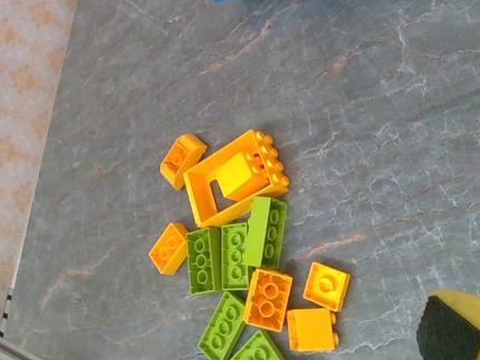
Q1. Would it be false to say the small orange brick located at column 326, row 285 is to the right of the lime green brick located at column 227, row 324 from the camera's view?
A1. no

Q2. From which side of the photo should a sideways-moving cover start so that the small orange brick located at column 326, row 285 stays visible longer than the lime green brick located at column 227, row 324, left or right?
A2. left

